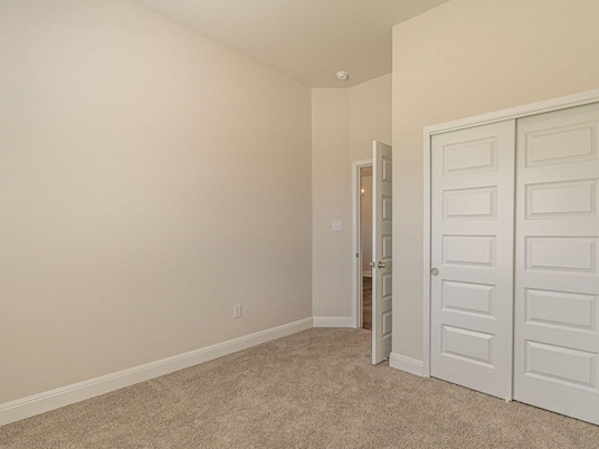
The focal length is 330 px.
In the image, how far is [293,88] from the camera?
4.08 meters

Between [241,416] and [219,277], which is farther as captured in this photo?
[219,277]

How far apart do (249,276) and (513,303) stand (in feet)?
8.11

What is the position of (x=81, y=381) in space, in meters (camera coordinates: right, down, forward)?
(-1.60, 1.16, 2.52)

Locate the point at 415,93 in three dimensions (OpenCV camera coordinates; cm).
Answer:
(101, -113, 280)

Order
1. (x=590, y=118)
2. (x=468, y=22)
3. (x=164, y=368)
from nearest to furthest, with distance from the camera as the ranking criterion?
(x=590, y=118)
(x=468, y=22)
(x=164, y=368)

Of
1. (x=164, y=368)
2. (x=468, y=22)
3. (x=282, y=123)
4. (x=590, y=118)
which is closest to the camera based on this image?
(x=590, y=118)

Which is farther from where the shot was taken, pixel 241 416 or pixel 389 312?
pixel 389 312

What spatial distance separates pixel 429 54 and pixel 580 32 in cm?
102

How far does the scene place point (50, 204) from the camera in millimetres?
2410

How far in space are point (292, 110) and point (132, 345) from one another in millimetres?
3011

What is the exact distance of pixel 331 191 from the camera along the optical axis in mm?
4258

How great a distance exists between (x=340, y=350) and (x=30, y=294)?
2593mm

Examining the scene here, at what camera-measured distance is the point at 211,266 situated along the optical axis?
3291 millimetres

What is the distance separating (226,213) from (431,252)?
2.02 metres

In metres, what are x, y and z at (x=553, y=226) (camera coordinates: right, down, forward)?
(1.70, 0.01, 2.09)

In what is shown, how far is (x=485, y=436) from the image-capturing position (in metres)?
1.88

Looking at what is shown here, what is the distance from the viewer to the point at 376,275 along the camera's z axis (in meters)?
3.02

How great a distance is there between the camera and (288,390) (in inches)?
100

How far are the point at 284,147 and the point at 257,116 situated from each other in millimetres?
480

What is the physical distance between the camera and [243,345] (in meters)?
3.50

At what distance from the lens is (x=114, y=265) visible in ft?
8.82

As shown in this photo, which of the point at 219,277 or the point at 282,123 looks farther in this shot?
the point at 282,123
